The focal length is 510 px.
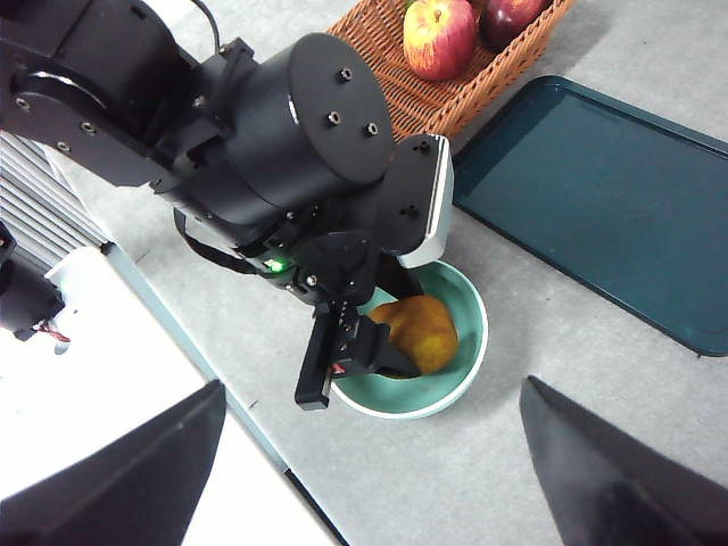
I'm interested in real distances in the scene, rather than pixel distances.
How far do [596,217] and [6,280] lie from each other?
1.710 feet

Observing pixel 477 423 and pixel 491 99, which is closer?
pixel 477 423

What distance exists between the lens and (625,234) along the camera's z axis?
1.299 ft

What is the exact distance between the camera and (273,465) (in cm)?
39.5

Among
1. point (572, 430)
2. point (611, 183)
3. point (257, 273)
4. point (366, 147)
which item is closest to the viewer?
point (572, 430)

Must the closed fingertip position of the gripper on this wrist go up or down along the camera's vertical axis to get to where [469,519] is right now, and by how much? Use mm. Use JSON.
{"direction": "down", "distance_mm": 133}

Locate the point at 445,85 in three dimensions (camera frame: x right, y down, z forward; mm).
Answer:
(73, -187, 518)

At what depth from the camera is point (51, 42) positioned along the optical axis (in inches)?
6.42

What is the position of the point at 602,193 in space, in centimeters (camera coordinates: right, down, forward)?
(18.6, -6.3, 41.8)

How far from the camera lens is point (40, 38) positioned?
162 mm

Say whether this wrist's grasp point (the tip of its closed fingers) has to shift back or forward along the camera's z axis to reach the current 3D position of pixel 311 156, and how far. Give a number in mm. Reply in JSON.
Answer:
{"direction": "forward", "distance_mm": 60}

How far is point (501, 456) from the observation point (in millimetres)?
351

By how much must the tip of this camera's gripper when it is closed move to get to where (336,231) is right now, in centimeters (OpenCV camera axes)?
(-1.8, -4.8, 11.3)

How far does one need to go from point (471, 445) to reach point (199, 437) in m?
0.289

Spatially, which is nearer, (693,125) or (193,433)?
(193,433)

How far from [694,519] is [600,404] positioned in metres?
0.308

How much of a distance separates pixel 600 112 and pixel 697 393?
252mm

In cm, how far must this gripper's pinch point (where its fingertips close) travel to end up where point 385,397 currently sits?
25.1

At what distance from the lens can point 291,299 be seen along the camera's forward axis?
18.09 inches

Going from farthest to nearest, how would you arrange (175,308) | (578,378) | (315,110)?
1. (175,308)
2. (578,378)
3. (315,110)

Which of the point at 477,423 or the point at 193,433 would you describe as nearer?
the point at 193,433

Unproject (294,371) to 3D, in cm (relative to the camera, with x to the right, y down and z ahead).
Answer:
(-6.6, 8.3, 42.6)

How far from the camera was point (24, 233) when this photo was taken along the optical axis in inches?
57.94

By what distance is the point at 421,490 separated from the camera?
1.165 ft

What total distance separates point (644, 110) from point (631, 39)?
98mm

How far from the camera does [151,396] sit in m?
0.453

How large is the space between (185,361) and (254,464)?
121mm
